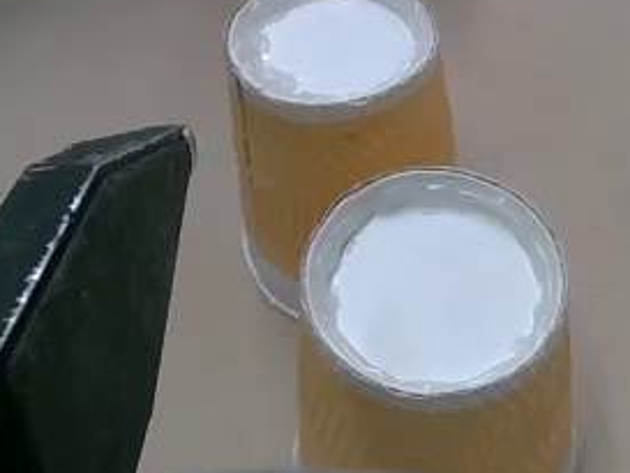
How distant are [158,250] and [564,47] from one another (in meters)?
0.254

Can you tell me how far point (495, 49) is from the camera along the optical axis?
1.033ft

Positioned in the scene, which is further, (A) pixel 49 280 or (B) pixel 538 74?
(B) pixel 538 74

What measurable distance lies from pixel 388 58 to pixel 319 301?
0.069 metres

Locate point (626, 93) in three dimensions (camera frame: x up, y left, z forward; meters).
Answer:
(0.048, -0.106, 0.297)

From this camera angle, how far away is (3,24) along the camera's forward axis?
1.121ft

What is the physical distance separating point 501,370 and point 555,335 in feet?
0.042

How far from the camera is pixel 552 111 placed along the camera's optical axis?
295 mm

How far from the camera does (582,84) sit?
30.2 centimetres

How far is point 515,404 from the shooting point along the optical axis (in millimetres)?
164

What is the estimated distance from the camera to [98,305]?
0.244 ft

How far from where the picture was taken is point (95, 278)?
0.241 feet

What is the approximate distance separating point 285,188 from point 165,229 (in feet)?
0.430

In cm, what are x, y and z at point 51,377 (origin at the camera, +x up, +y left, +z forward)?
(-1.0, 1.8, 6.7)

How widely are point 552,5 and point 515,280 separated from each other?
0.630 feet

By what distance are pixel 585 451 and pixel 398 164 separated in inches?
3.25

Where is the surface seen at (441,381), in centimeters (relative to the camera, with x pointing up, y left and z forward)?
(-2.4, -2.2, 15.8)

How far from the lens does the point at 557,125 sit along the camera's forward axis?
11.45 inches

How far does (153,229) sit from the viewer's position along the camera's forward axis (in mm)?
90
